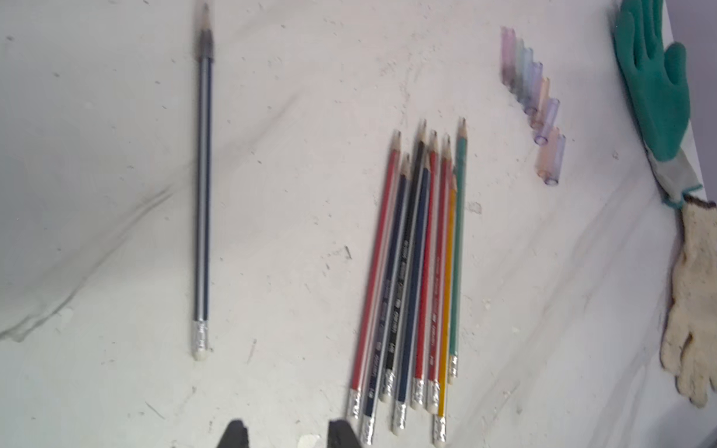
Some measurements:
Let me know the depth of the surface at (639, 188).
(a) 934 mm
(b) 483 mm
(b)
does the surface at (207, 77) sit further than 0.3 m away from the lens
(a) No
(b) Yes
(a)
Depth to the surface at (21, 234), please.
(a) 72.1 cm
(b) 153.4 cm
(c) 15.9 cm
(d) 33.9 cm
(c)
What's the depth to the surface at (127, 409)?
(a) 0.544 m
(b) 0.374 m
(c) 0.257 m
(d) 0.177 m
(d)
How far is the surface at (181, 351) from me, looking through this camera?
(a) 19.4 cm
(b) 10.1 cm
(a)
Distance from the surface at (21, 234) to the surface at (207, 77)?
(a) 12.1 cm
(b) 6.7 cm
(a)
